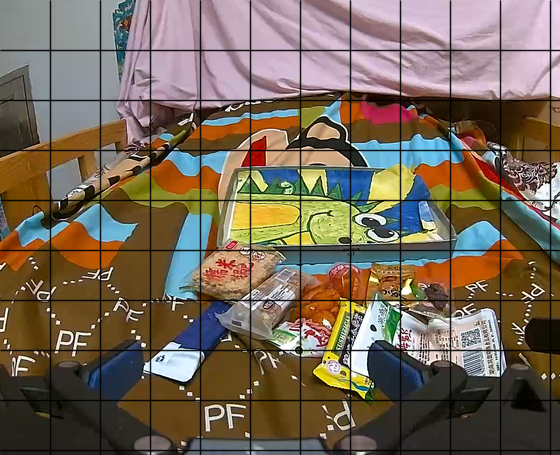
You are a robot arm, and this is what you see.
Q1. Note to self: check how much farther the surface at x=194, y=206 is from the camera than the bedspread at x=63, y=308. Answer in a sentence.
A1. The depth gap between the bedspread at x=63, y=308 and the farther surface at x=194, y=206 is 292 millimetres.

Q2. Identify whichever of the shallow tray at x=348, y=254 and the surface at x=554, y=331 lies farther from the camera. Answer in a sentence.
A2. Of the shallow tray at x=348, y=254 and the surface at x=554, y=331, the more remote from the camera is the shallow tray at x=348, y=254.

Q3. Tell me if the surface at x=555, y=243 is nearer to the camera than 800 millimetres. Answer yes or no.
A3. Yes.

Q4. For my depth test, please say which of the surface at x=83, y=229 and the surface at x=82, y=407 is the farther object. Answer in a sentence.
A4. Checking the surface at x=83, y=229 against the surface at x=82, y=407, the farther from the camera turns out to be the surface at x=83, y=229.

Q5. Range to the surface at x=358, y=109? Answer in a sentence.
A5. Measured from the camera, the surface at x=358, y=109 is 798 millimetres away.

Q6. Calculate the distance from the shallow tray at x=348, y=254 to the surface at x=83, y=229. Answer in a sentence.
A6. Going straight from the shallow tray at x=348, y=254 to the surface at x=83, y=229 covers 357 millimetres.

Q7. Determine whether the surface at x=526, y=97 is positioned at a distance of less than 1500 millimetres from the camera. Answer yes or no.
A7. Yes.

